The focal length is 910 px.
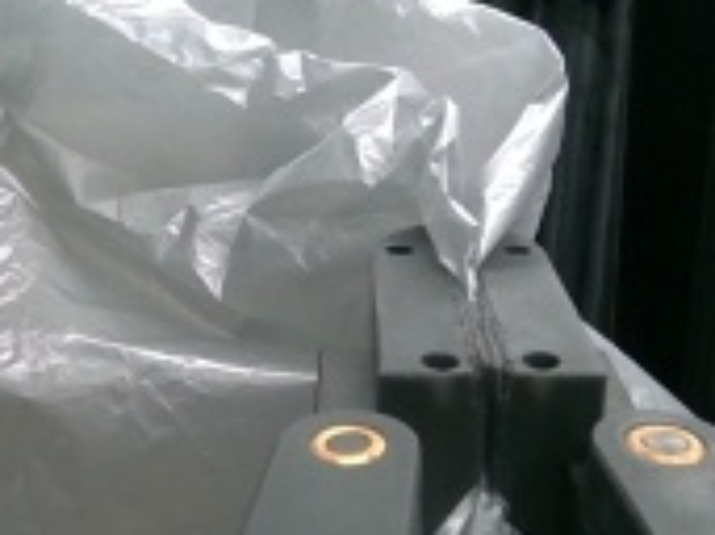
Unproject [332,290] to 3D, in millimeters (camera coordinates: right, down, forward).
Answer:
(-4, 3, 132)

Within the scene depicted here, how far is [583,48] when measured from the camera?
8.485 feet

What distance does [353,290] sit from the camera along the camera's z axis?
131 millimetres

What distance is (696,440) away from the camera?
73 millimetres

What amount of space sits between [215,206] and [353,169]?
1.00 inches

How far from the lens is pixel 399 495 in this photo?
0.219 ft

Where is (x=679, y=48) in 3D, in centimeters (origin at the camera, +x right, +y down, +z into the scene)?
(56.9, -38.8, 159.3)

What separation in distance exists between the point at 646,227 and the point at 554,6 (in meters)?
1.192

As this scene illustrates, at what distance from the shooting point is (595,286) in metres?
2.590

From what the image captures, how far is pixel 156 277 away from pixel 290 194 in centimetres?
2.6

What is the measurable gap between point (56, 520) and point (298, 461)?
67 mm

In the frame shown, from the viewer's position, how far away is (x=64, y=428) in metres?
0.124

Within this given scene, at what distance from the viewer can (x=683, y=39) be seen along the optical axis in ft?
5.232

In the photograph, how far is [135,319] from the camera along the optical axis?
0.457 feet

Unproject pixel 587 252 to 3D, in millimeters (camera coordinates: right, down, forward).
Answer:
(657, -43, 2594)

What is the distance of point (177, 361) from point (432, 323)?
0.154ft

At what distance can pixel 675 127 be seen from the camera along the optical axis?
1594mm

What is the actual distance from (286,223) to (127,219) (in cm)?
2.9
